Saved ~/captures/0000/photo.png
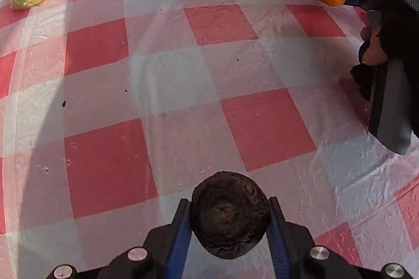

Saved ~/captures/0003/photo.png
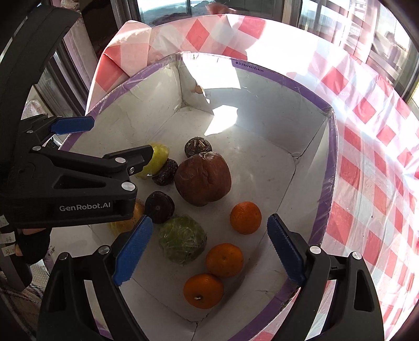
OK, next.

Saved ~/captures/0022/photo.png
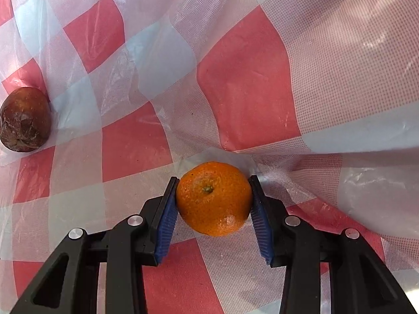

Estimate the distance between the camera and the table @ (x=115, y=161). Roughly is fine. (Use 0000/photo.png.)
15 cm
